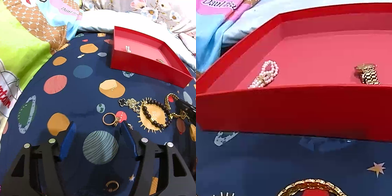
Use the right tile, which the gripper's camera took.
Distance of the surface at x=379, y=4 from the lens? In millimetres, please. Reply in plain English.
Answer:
About 294 mm.
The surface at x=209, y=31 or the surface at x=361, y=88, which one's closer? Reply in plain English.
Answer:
The surface at x=361, y=88 sits closer.
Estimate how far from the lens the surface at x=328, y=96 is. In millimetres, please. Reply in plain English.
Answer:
Maybe 137 mm.
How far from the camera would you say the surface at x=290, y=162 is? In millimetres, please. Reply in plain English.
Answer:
The depth is 156 mm.
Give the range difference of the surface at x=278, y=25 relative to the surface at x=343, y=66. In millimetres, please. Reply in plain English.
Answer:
122 mm more distance.
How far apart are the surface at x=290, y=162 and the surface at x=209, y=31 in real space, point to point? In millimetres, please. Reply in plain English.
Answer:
I'd say 400 mm.
